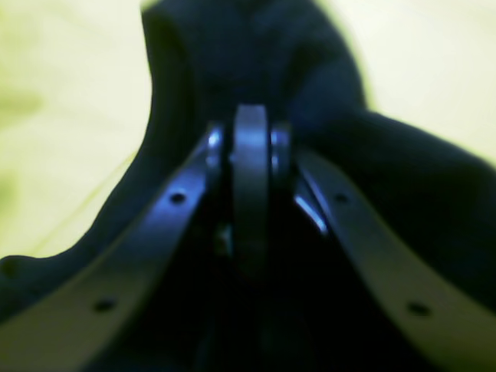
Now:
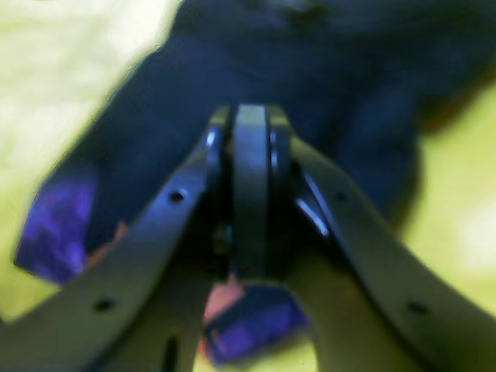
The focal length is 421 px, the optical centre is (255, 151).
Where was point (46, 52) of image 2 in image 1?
[48, 194]
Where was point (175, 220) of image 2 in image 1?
on the gripper
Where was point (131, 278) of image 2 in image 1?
on the gripper
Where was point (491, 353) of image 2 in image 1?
on the gripper
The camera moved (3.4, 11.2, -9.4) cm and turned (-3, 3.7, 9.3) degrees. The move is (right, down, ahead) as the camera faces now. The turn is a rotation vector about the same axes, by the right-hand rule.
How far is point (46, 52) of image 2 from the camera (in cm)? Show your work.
In image 1: (48, 194)
Lens distortion: small
With the camera's turn undone = (48, 194) rotated by (3, -3.7, -9.3) degrees = (23, 209)
Parallax in y = 209 − 52 = 157 px
Pixels from centre = 209 − 151 = 58 px
Depth = (focal length × move down − pixels from centre × move ahead) ÷ parallax = (421 × 11.2 − 58 × (-9.4)) ÷ 157 = (4715.2 − (-545.2)) ÷ 157 = 5260.4 ÷ 157 = 33.5 cm
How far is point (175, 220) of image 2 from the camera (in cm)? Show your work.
In image 1: it moves with the camera, so can't triangulate
Depth by eye ≈ 7.7 cm
